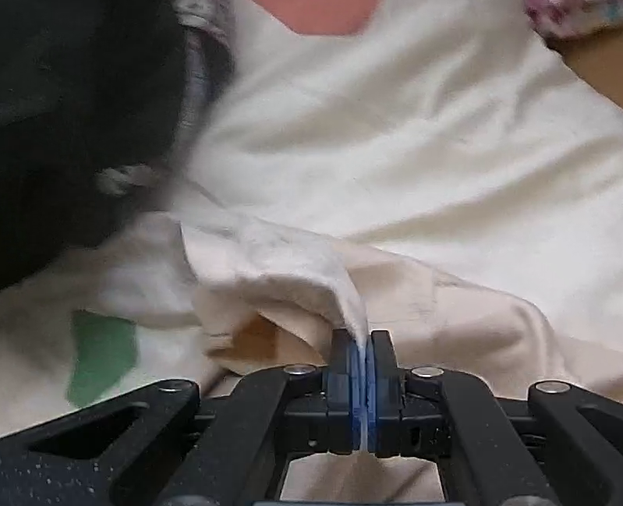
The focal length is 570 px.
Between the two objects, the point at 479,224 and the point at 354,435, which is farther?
the point at 479,224

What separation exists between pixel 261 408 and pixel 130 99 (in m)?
0.225

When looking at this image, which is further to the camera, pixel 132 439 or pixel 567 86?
pixel 567 86

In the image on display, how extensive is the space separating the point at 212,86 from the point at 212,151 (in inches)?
1.43

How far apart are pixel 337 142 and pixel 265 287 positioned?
0.490 feet

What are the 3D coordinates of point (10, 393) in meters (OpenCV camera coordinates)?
(-0.168, 0.080, 0.286)

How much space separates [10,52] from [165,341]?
0.159m

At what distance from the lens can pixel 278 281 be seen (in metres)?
0.162

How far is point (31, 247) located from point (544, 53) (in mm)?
297

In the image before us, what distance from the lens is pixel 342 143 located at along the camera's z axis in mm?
295

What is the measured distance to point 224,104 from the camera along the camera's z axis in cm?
30.7

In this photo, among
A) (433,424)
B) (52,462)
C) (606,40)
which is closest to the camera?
(52,462)

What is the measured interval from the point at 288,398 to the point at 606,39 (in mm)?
348

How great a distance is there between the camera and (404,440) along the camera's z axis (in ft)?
0.327

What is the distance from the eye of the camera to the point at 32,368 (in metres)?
0.290

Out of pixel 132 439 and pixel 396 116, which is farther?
pixel 396 116

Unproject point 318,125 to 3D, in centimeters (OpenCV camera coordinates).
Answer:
(0.3, -6.6, 29.5)

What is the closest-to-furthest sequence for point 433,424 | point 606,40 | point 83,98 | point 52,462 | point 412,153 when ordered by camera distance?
point 52,462 → point 433,424 → point 83,98 → point 412,153 → point 606,40

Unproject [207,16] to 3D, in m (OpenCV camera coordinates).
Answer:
(-0.057, -0.123, 0.287)

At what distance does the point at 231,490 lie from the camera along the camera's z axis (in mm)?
63

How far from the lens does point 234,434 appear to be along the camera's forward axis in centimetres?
7.9

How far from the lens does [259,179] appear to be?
295mm

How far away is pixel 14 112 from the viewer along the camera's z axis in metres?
0.208
